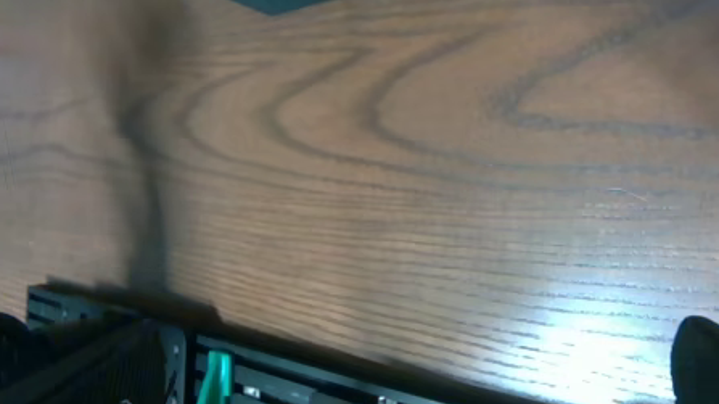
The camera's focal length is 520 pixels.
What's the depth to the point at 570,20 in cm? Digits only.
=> 25.8
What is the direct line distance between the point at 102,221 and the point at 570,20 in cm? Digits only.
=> 48.8
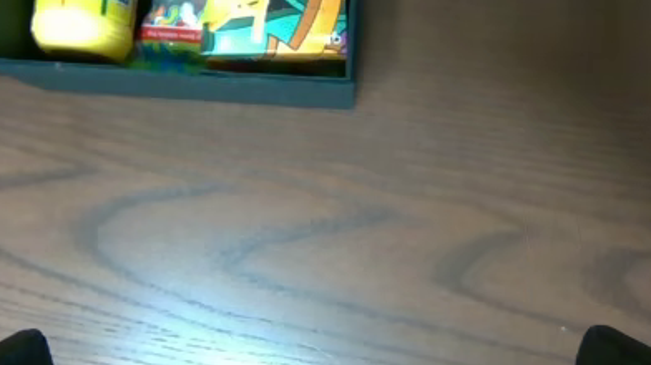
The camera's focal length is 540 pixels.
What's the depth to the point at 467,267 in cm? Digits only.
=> 34.0
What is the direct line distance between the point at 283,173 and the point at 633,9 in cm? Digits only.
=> 24.4
